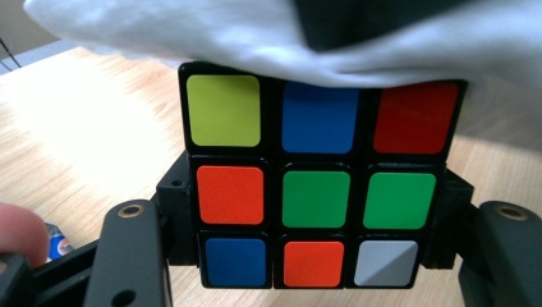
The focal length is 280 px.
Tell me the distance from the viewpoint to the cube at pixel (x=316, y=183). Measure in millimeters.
Approx. 68 mm
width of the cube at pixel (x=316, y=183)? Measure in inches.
Approx. 0.6 in
